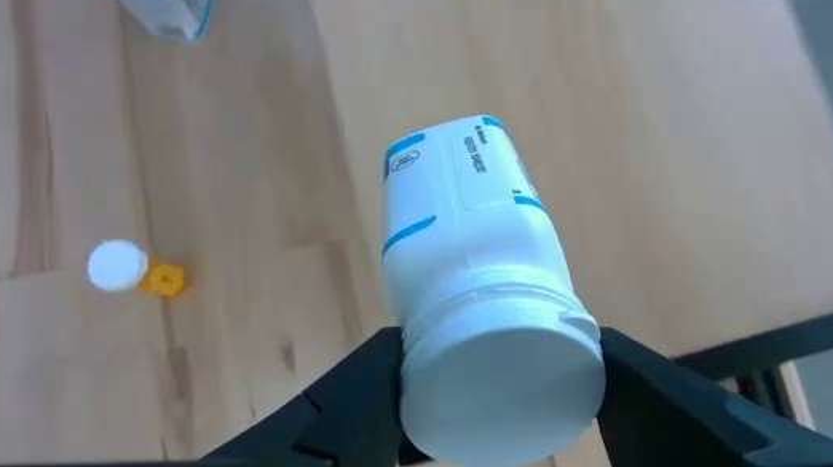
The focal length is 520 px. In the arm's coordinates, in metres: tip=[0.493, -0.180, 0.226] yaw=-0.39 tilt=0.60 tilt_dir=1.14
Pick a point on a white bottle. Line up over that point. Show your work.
White bottle: at (473, 238)
Spot straight below the gripper: (510, 357)
Gap right in the image ~ -0.009 m
Gap up in the image ~ 0.024 m
Image right, in the arm's axes = (cos(yaw), sin(yaw)) = (cos(-0.39), sin(-0.39)) = (0.925, -0.380)
Image up, in the arm's axes = (-sin(yaw), cos(yaw)) = (0.380, 0.925)
Move = gap right * image right + gap up * image up = -0.009 * (0.925, -0.380) + 0.024 * (0.380, 0.925) = (0.001, 0.026) m
Goal = tip + move = (0.493, -0.180) + (0.001, 0.026) = (0.494, -0.154) m
Distance to move = sqrt(0.001**2 + 0.026**2) = 0.026 m
Lined up already (within 0.02 m)? 0.026 >= 0.02, so no
